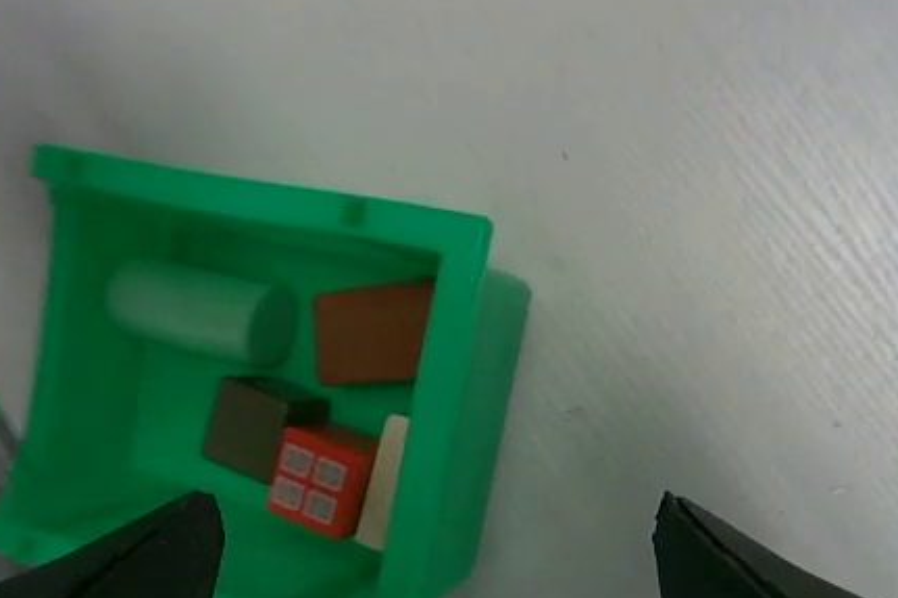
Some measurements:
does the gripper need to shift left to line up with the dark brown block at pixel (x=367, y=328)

Yes.

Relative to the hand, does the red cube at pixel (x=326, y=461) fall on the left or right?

Left.

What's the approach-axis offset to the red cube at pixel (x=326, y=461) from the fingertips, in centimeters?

About 7.2 centimeters.

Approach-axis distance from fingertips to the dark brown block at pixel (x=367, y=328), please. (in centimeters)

About 10.2 centimeters.

